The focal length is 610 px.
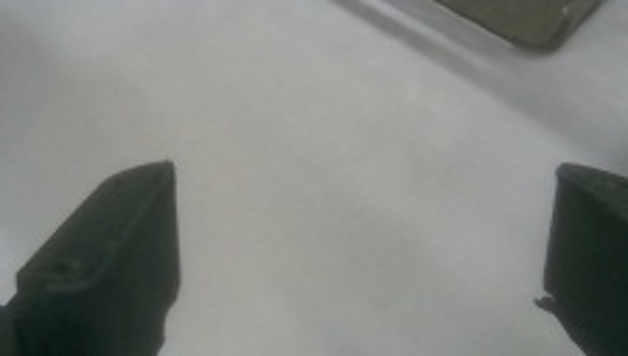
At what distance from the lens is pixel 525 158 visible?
0.20 meters

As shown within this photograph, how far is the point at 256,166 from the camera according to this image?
0.22 meters

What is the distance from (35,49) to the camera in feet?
0.89

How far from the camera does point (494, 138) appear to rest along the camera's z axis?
0.21m

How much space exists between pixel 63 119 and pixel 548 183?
186 mm

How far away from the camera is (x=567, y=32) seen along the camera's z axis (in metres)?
0.22

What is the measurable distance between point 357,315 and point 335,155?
0.194 feet

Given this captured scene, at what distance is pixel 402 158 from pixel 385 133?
12 mm

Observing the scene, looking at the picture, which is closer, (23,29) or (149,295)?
(149,295)

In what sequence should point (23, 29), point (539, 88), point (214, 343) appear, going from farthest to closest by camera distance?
point (23, 29) > point (539, 88) > point (214, 343)

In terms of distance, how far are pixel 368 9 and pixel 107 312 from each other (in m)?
0.21

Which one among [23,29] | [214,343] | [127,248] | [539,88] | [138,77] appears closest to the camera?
[127,248]

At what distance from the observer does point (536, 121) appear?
212mm

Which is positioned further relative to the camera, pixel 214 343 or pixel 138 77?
pixel 138 77

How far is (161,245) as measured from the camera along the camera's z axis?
0.298ft

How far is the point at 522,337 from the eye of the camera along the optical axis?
17.5 cm

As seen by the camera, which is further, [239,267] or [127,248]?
[239,267]

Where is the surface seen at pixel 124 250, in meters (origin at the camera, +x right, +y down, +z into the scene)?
(-0.024, 0.009, 0.076)

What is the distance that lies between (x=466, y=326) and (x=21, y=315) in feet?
0.46

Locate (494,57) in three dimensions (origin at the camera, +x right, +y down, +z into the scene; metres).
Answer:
(0.068, -0.046, 0.230)

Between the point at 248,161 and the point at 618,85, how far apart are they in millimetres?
134

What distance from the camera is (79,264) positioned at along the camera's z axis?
70 mm

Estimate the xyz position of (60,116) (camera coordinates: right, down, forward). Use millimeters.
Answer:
(-104, -25, 247)
